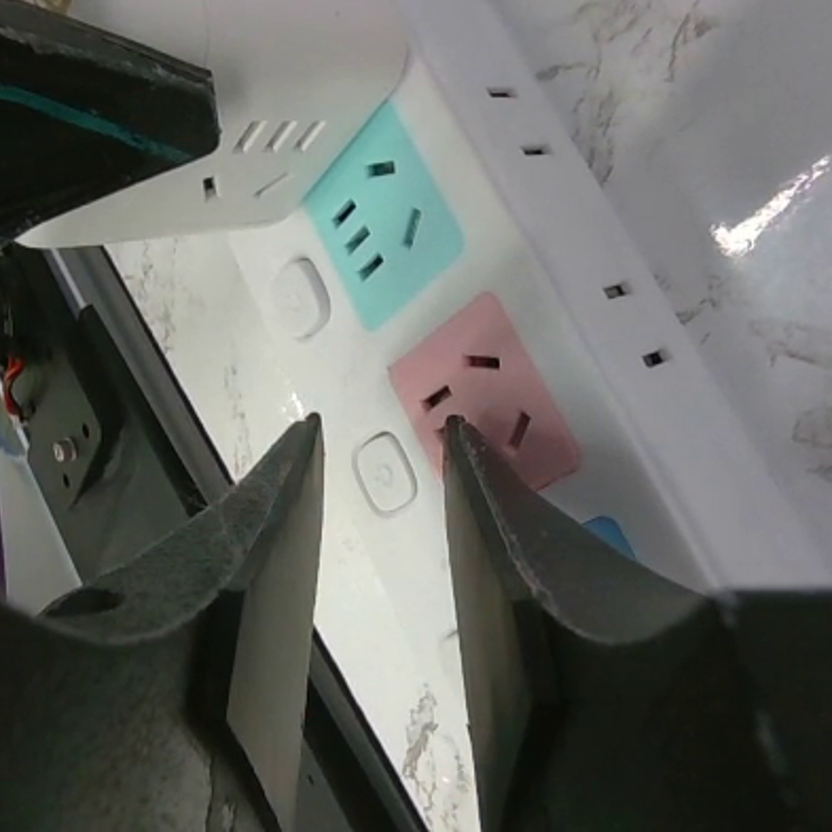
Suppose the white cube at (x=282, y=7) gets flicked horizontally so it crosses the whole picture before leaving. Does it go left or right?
Right

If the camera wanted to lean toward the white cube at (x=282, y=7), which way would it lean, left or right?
Left

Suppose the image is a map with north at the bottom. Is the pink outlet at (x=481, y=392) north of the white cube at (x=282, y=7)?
Yes

